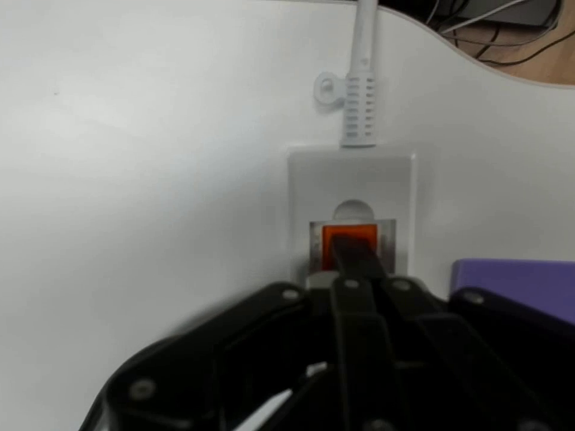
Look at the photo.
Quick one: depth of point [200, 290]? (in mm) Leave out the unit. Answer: 211
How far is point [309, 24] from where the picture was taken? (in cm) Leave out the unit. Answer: 18.8
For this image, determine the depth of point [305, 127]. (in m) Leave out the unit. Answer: 0.197
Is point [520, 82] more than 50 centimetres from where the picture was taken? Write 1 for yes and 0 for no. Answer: 0
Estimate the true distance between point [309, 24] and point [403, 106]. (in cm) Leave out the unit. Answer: 5.5
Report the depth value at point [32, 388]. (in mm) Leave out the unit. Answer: 218
